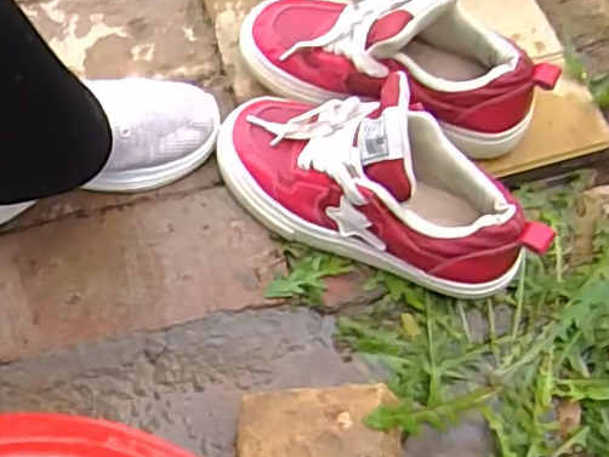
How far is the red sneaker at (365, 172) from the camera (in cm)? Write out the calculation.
Opposite edges: (282, 97), (473, 297)
Real size across the line of sight ≈ 20.5 cm
Size in pixels = √((473 − 282)² + (297 − 97)²) = 277 px
Focal length ≈ 720 px
Distance from the camera = focal length × real size ÷ size in pixels = 720 × 20.5 ÷ 277 = 53.3 cm
